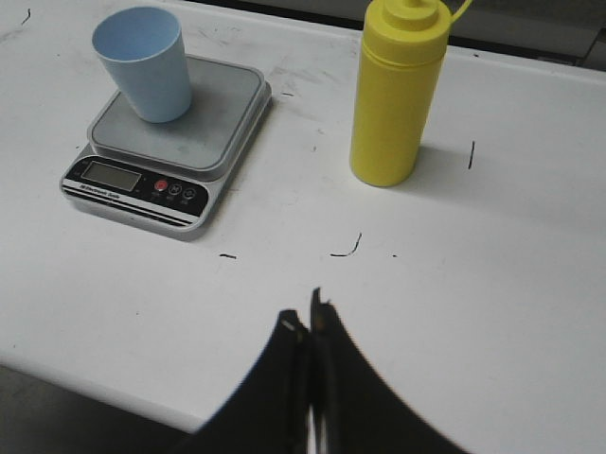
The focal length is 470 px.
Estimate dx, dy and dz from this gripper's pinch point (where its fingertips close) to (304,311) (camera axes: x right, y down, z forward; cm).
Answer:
(0.1, 4.8, 27.1)

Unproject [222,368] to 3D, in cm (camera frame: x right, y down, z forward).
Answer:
(-6.0, 11.8, 36.3)

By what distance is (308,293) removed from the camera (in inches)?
15.61

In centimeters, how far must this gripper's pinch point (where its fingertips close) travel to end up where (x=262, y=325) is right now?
27.3

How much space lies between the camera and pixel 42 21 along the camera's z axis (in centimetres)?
61.8

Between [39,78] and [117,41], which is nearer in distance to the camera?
[117,41]

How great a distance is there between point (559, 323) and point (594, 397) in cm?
5.8

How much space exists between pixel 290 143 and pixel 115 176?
0.175 meters

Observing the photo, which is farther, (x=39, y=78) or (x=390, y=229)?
(x=39, y=78)

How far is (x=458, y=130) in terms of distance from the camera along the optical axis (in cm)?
49.5

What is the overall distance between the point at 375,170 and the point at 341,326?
348 mm

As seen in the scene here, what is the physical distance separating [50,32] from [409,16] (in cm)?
49.9

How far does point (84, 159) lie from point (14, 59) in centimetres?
23.2

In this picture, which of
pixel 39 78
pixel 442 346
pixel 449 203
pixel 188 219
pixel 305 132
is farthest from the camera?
pixel 39 78

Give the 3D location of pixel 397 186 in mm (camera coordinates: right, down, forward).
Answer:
(95, -29, 456)

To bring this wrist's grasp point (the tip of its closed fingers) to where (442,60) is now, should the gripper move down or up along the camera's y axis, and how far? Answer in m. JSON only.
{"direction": "up", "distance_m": 0.146}

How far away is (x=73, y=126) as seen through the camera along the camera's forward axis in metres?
0.511

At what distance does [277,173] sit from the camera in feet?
1.532

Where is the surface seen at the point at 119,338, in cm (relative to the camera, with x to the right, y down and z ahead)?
(-14.5, 9.8, 37.8)

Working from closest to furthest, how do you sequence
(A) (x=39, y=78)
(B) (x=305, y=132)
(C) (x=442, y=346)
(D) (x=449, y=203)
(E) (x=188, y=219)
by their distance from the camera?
1. (C) (x=442, y=346)
2. (E) (x=188, y=219)
3. (D) (x=449, y=203)
4. (B) (x=305, y=132)
5. (A) (x=39, y=78)

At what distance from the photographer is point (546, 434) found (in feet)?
1.085

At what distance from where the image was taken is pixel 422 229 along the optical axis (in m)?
0.428

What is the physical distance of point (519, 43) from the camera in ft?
1.812

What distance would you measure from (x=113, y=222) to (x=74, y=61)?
10.01 inches

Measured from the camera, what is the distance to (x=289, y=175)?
18.32 inches

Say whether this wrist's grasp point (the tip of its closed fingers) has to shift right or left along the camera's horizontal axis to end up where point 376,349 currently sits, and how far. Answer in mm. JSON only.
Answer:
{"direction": "right", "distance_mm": 57}
